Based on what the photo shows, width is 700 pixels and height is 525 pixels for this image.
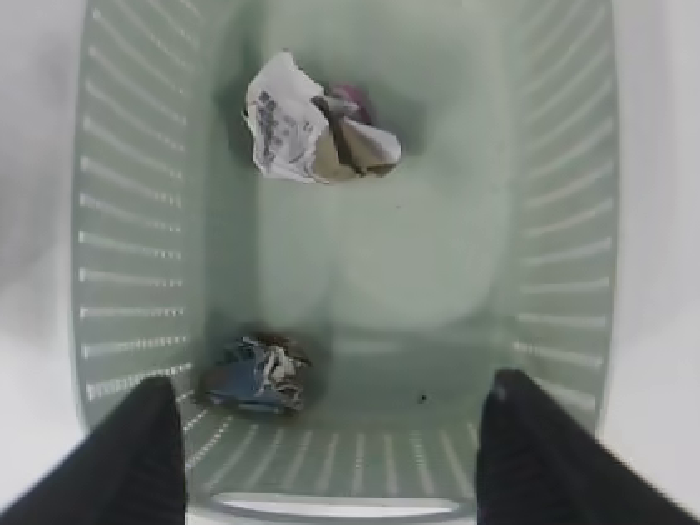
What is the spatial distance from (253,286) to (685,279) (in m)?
0.167

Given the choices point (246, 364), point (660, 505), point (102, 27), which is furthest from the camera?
point (246, 364)

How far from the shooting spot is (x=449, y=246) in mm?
320

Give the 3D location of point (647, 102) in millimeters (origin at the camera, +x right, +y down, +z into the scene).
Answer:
(118, -64, 325)

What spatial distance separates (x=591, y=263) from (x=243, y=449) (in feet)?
0.425

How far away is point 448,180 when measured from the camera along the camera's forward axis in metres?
0.322

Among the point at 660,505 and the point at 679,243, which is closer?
the point at 660,505

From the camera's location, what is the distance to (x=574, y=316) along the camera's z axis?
26.1 centimetres

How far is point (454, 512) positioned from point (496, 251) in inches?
4.70

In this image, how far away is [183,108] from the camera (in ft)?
1.040

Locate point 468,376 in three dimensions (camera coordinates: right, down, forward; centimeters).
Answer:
(4.5, 4.3, 31.6)

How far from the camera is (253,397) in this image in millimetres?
308

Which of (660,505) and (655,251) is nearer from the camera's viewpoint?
(660,505)

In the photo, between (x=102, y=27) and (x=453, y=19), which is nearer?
(x=102, y=27)

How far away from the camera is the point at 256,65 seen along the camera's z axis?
33.1 centimetres

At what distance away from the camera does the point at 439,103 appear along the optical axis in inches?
12.82

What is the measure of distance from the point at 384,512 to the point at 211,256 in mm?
117

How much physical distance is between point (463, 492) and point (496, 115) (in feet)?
0.499

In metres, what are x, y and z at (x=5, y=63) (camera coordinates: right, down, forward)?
(-0.144, -0.083, 0.338)

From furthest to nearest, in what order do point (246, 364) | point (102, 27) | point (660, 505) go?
point (246, 364) > point (102, 27) > point (660, 505)

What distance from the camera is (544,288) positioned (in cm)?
29.3

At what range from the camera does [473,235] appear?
32.0cm

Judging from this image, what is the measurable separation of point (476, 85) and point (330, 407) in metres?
0.140
